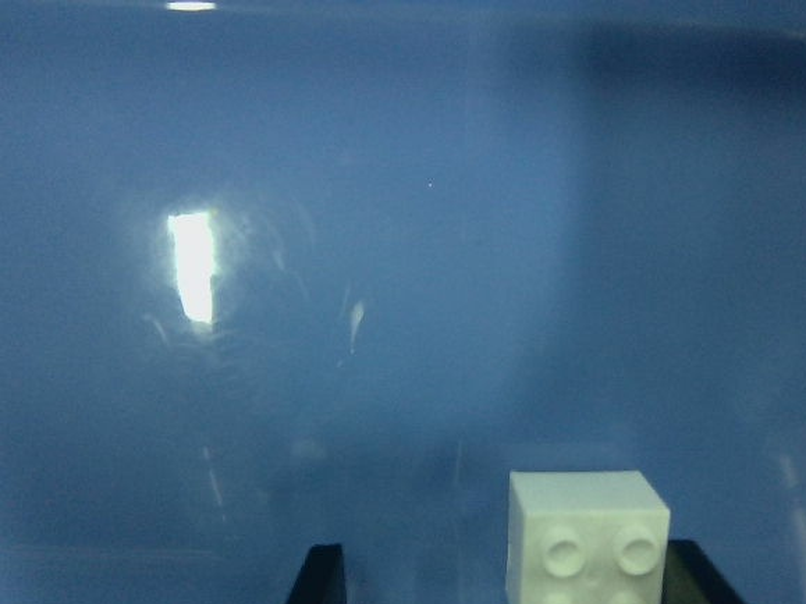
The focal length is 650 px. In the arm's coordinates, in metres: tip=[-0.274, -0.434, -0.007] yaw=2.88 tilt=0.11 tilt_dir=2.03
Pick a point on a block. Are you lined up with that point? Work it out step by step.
Block: pixel (586, 532)
Where the gripper would land: (499, 567)
Error right in the picture ≈ 0.016 m
Error up in the picture ≈ 0.019 m
Picture right, in the arm's axes = (cos(yaw), sin(yaw)) = (cos(2.88), sin(2.88)) = (-0.966, 0.259)
Picture up, in the arm's axes = (-sin(yaw), cos(yaw)) = (-0.259, -0.966)
Move = error right × picture right + error up × picture up = 0.016 × (-0.966, 0.259) + 0.019 × (-0.259, -0.966) = (-0.020, -0.014) m
Goal = tip + move = (-0.274, -0.434) + (-0.020, -0.014) = (-0.294, -0.448) m
Distance to move = √((-0.020)² + (-0.014)²) = 0.024 m
Lined up (within 0.02 m)? 0.024 ≥ 0.02, so no
